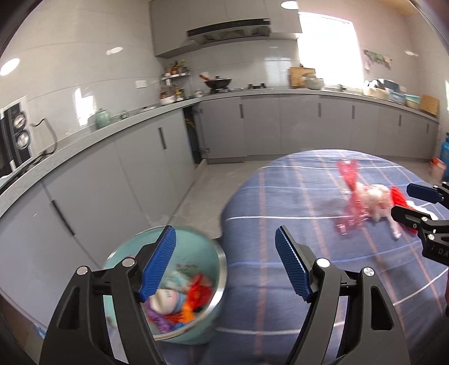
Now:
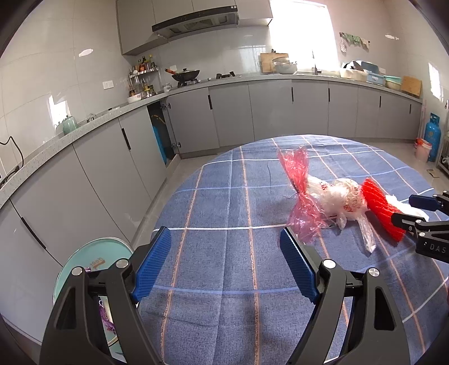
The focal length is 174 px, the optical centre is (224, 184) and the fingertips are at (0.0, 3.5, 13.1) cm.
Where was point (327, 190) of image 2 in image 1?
[367, 192]
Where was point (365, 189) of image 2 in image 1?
[392, 193]
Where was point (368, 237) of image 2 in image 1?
[394, 227]
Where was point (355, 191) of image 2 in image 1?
[386, 193]
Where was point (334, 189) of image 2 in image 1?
[372, 191]
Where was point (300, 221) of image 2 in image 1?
[352, 212]
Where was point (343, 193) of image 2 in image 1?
[378, 194]
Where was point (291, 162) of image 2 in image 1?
[347, 168]
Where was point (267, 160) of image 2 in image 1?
[315, 168]
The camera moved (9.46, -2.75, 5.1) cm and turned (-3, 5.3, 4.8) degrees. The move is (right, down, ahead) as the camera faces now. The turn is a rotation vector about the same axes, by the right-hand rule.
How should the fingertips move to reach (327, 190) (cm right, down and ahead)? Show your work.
Match in image 1: (367, 192)
Lens distortion: too large to triangulate
Depth ≈ 19.8 cm
Right of the camera ≈ 13.4 cm
Down from the camera ≈ 0.8 cm
From the fingertips = (right, down, depth) − fingertips = (13.4, 0.8, 19.8) − (0.0, 3.5, 13.1) = (13.4, -2.7, 6.7) cm
Between the fingers? no
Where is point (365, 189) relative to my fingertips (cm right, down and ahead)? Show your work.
Match in image 1: (392, 193)
Lens distortion: too large to triangulate
Depth ≈ 19.6 cm
Right of the camera ≈ 21.2 cm
Down from the camera ≈ 0.8 cm
From the fingertips = (right, down, depth) − fingertips = (21.2, 0.8, 19.6) − (0.0, 3.5, 13.1) = (21.2, -2.7, 6.5) cm
Between the fingers? no
